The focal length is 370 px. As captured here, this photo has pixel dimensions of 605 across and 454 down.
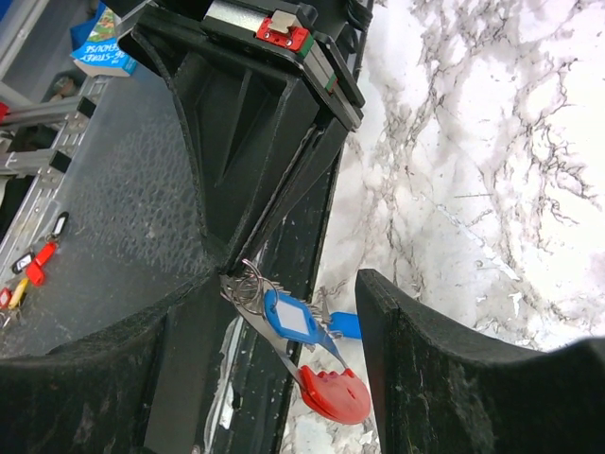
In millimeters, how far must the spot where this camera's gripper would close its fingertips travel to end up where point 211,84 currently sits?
87

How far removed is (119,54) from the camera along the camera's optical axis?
67.7cm

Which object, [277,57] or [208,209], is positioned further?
[208,209]

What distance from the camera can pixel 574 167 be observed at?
1.030ft

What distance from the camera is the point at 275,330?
151 mm

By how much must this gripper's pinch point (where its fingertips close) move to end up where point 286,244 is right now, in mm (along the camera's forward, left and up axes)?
(251, 12, 1)

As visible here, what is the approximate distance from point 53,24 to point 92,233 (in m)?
2.235

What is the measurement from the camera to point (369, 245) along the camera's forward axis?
0.362 metres

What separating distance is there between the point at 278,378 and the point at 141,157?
15.97 inches

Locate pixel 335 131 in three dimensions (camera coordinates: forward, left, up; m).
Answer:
(0.158, -0.013, 0.041)

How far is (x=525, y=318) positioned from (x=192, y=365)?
27.2cm

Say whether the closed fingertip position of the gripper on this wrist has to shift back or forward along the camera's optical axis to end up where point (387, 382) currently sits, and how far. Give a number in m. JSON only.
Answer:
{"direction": "back", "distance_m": 0.049}

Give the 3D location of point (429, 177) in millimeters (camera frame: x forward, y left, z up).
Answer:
(364, -123, 50)

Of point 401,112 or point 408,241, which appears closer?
point 408,241

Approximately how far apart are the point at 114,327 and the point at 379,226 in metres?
0.305

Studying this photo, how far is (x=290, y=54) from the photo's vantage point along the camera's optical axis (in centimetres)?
12.1

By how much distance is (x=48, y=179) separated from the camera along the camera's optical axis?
0.656m

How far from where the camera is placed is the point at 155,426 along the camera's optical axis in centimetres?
8.2

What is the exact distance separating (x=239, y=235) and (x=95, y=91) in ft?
2.434

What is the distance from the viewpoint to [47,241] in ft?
1.902

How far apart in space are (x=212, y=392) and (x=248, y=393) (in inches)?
1.58

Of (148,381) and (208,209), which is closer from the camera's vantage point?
(148,381)

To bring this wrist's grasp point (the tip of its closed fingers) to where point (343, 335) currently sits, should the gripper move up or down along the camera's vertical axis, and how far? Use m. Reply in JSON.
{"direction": "down", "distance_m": 0.076}

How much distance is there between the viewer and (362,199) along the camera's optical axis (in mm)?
385

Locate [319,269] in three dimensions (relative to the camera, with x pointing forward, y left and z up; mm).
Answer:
(374, -16, -40)

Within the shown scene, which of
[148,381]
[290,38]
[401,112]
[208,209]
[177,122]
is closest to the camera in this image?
[148,381]

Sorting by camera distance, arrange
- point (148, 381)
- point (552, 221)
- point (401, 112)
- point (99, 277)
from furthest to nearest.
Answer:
point (99, 277), point (401, 112), point (552, 221), point (148, 381)
